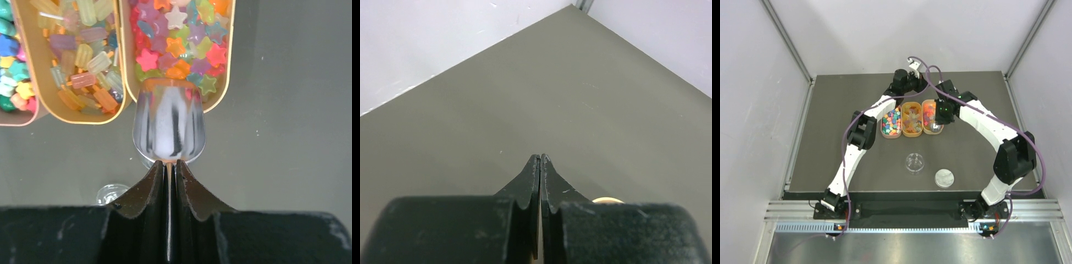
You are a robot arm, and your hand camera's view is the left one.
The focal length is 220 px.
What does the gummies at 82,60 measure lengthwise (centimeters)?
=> 2.8
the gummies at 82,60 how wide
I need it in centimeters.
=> 1.8
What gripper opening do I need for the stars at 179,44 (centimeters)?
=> 1.8
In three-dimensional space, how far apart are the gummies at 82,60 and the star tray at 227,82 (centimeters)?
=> 15.9
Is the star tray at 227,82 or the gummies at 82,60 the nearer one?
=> star tray
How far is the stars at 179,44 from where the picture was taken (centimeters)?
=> 22.1
